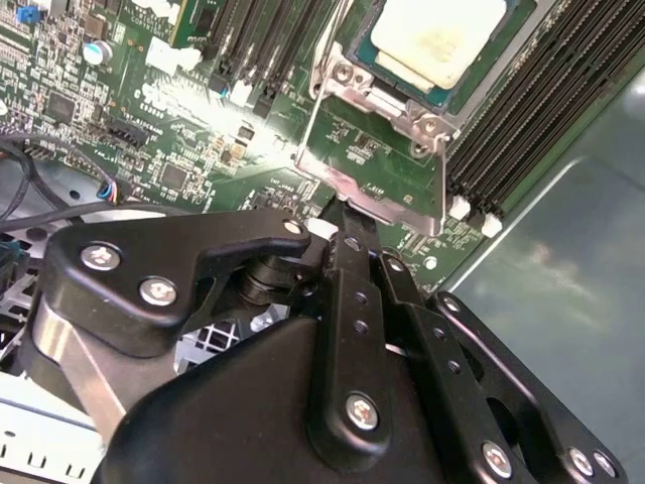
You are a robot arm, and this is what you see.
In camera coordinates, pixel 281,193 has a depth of 0.21 m.
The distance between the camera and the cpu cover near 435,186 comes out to 0.20 m.
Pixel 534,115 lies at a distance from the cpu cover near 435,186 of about 0.05 m.
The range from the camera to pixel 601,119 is 0.18 m.
